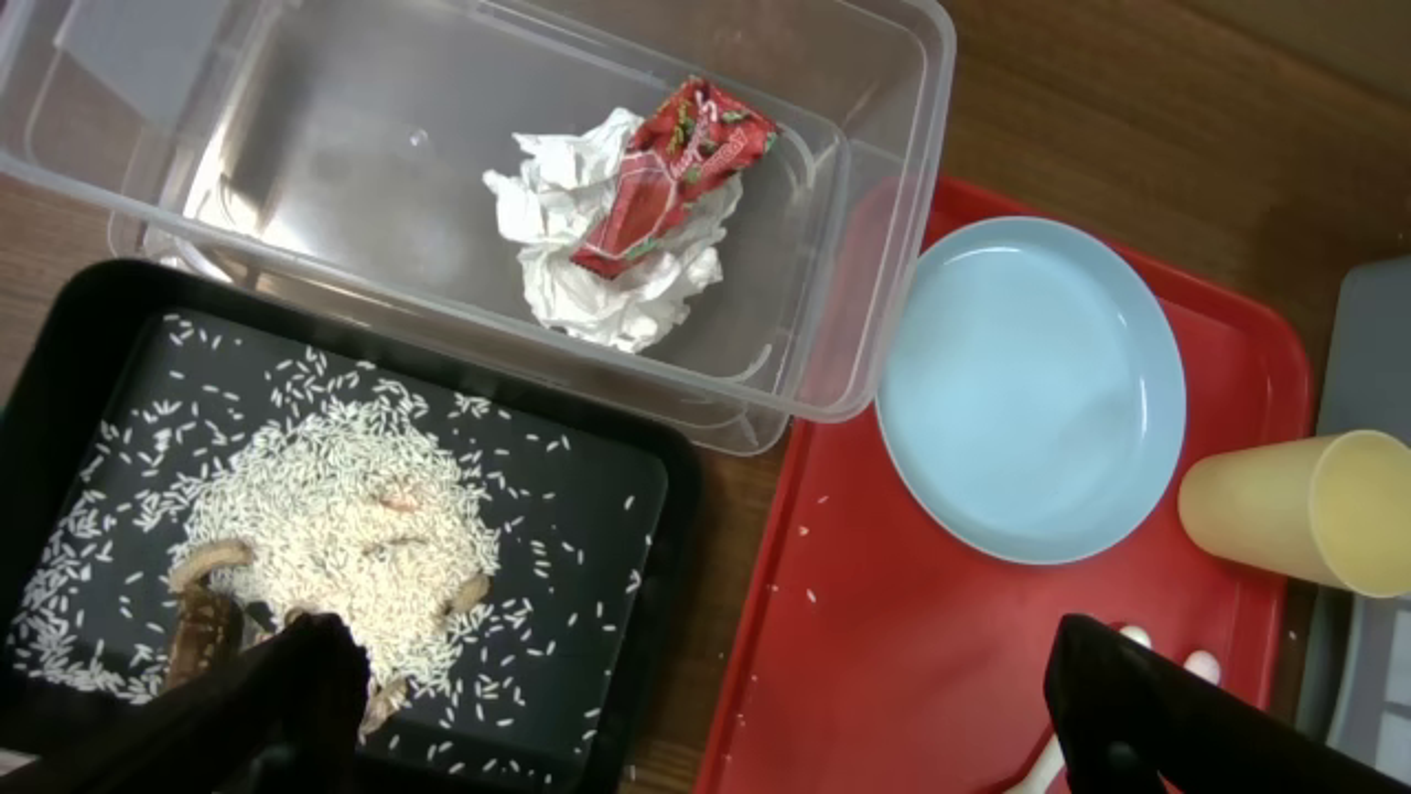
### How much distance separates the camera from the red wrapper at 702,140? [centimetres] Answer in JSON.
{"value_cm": 35.2}

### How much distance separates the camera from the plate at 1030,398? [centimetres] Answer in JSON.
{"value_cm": 39.4}

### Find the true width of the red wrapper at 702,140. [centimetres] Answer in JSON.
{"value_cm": 4.1}

